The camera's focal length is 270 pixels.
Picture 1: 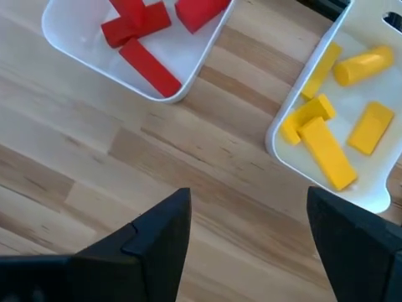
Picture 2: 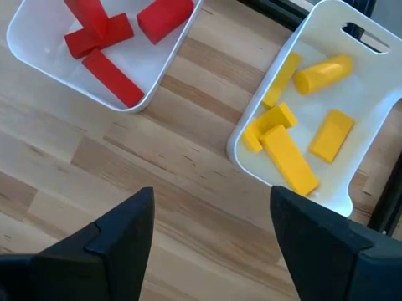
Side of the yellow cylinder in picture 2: right.
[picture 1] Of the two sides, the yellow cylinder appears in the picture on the right.
